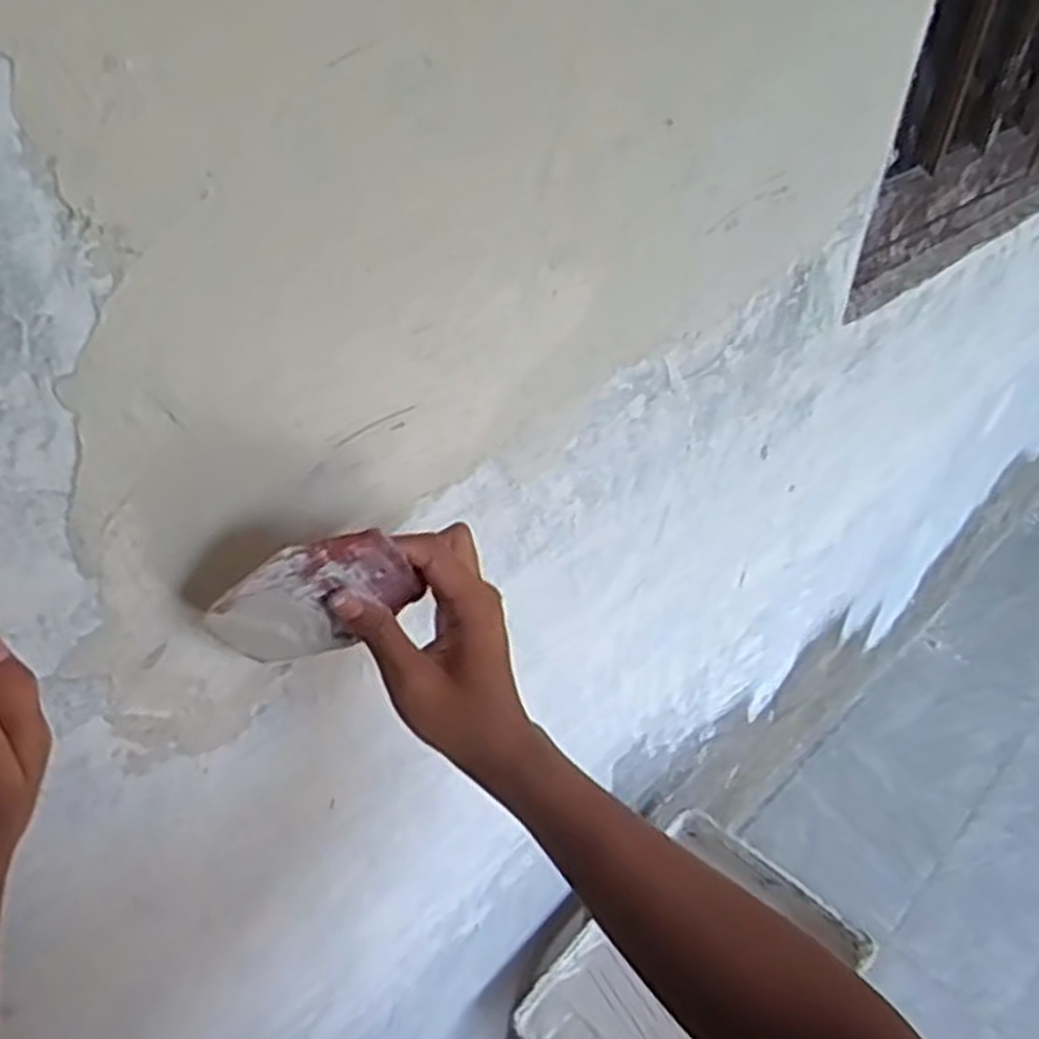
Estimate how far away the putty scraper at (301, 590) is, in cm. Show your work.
Edges: (233, 650), (393, 542)
Physical size ~ 9.3 cm
Size in the image = sqrt((393 - 233)**2 + (650 - 542)**2) = 193 px
Focal length ~ 920 px
Depth = focal length * physical size / size in the image = 920 * 9.3 / 193 = 44.3 cm
